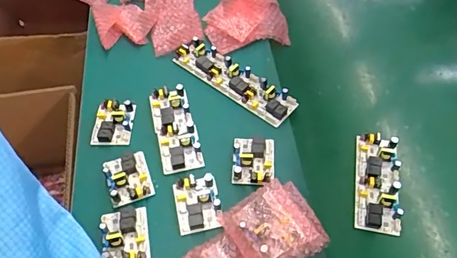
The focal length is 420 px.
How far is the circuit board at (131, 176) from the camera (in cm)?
63.0
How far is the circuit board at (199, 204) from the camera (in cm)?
60.3
